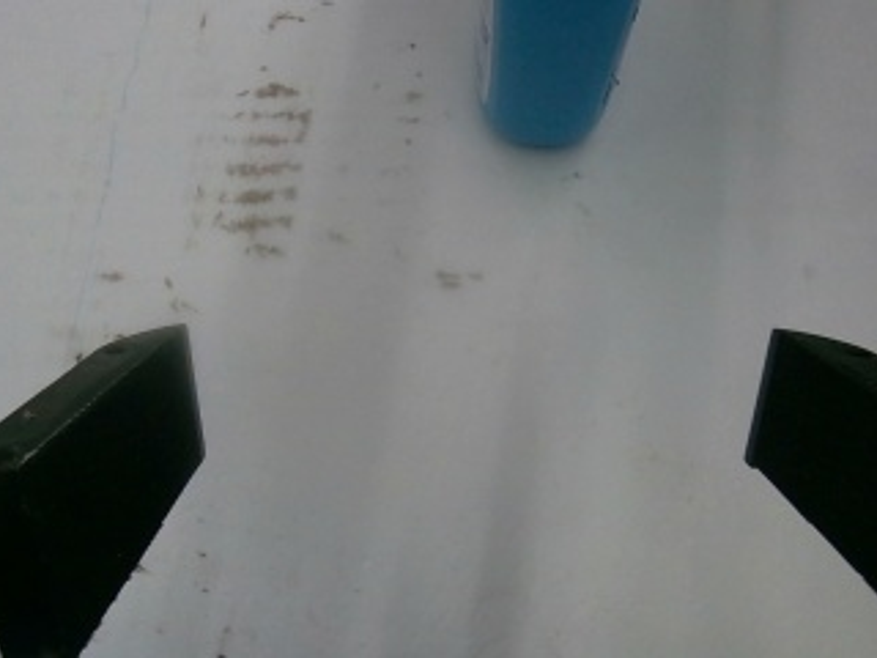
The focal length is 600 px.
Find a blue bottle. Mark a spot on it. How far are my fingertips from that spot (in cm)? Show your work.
Where the fingertips would meet: at (465, 368), depth ~ 11.4 cm
Blue bottle: at (552, 42), depth ~ 17.1 cm
Forward = object depth - fingertip depth = 17.1 - 11.4 = 5.7 cm
Right of the fingertips ~ 3.0 cm
Down from the fingertips ~ -9.0 cm
Total distance = sqrt(forward**2 + right**2 + down**2) = sqrt(5.7**2 + 3.0**2 + (-9.0)**2) = 11.1 cm
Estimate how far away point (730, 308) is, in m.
0.204
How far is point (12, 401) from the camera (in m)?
0.216
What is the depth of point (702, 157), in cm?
21.6
